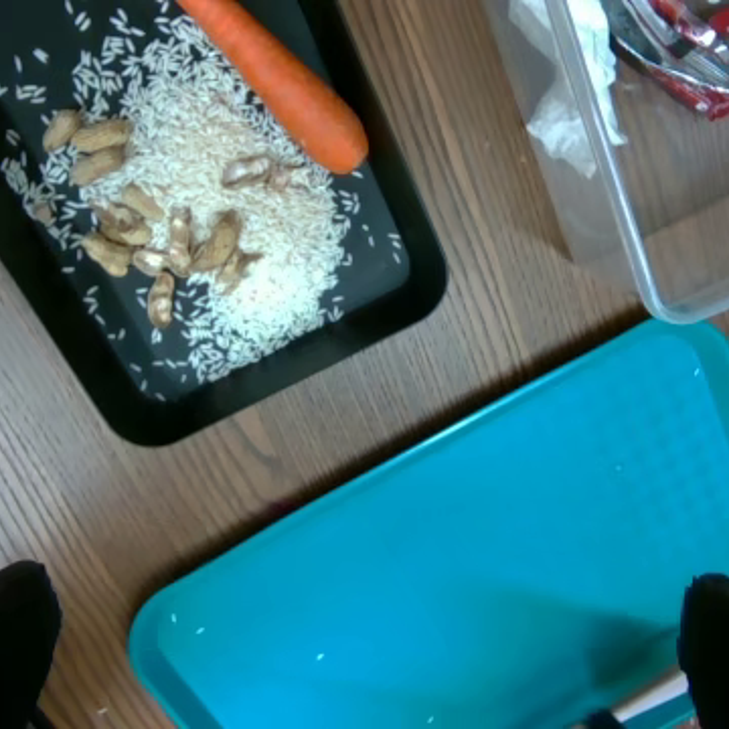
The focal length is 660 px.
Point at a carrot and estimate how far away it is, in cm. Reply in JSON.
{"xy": [312, 112], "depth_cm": 31.0}
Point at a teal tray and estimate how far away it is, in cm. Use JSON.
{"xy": [456, 598], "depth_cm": 43.2}
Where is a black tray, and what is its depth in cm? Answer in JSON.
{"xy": [158, 406], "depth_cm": 36.0}
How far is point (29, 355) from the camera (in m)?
0.343
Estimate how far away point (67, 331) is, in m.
0.328
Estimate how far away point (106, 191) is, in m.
0.322
